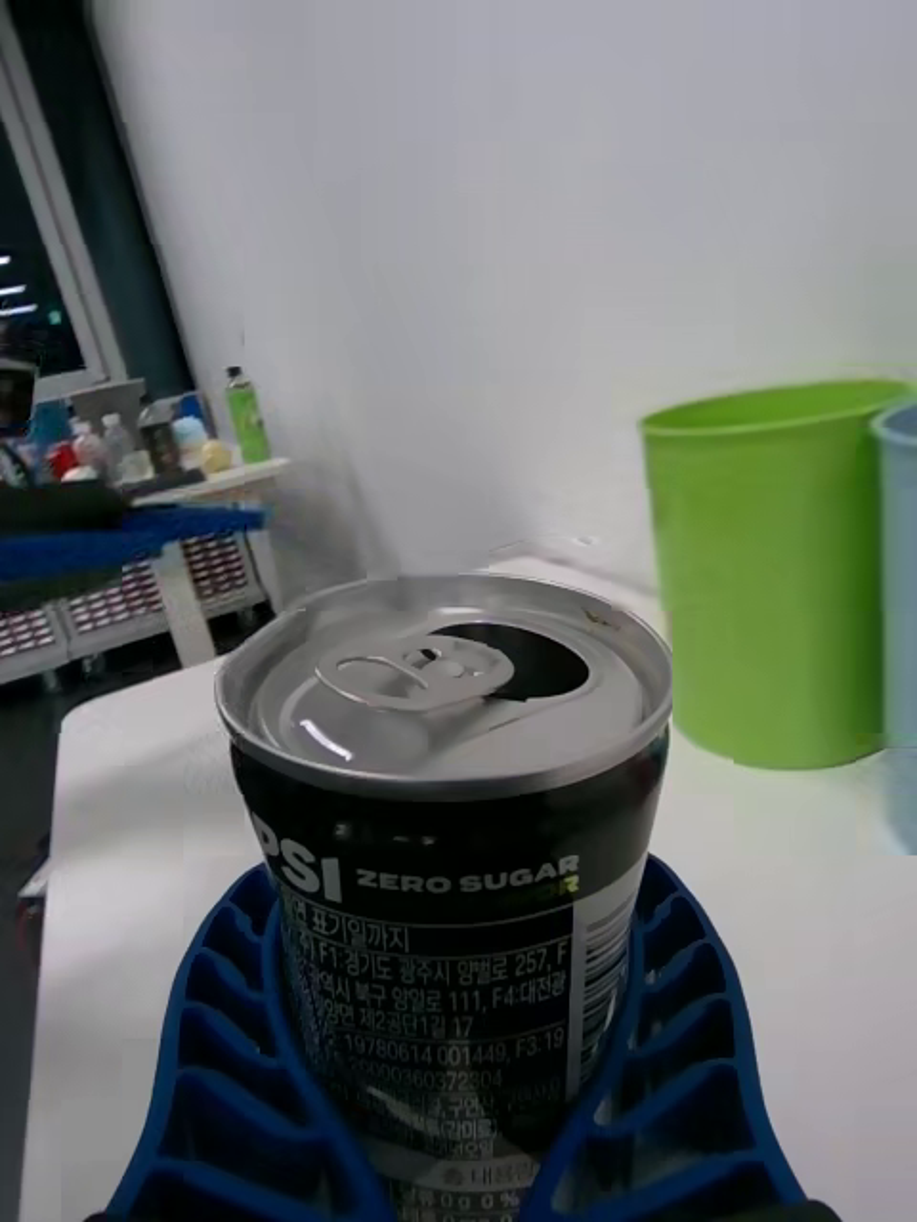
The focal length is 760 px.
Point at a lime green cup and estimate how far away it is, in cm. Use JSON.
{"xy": [768, 537], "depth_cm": 42.2}
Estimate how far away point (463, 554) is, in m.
1.26
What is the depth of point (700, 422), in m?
0.53
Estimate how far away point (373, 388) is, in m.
1.36
